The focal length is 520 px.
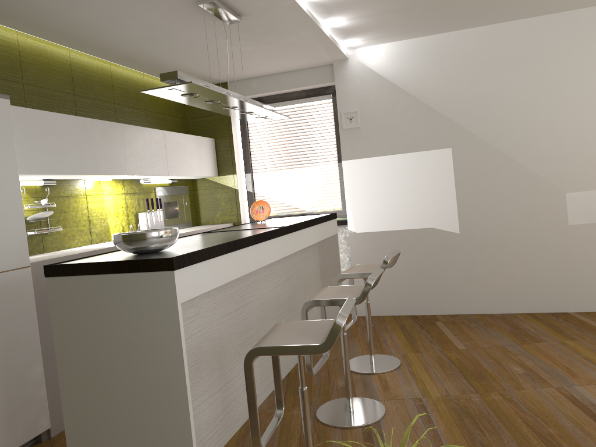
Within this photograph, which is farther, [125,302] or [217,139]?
[217,139]

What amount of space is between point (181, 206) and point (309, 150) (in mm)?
1548

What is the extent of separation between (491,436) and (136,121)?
13.4ft

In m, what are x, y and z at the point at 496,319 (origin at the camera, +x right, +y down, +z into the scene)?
(1.86, 0.90, 4.83)

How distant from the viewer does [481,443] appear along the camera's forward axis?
261 centimetres

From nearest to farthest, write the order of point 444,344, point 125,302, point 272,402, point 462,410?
point 125,302 → point 462,410 → point 272,402 → point 444,344

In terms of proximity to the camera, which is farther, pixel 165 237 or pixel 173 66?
pixel 173 66

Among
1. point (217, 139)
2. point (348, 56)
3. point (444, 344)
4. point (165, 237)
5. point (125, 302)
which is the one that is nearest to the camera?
point (125, 302)

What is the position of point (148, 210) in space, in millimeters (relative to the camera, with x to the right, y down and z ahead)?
(-1403, -118, 4851)

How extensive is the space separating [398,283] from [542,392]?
224 cm

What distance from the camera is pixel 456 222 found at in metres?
5.08

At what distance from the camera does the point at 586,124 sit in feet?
15.3

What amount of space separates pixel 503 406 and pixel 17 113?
11.3 ft

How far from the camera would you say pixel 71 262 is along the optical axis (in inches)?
92.7

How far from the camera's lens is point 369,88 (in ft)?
17.1

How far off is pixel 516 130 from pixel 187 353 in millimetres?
3791

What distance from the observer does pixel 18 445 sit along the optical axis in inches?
115

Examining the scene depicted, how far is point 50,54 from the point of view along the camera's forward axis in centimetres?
402

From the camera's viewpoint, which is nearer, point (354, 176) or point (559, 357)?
point (559, 357)

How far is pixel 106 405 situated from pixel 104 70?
333 centimetres

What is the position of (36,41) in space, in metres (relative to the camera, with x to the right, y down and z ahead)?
(-1.97, -1.37, 3.89)

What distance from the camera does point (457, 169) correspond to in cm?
504

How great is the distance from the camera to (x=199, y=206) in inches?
237
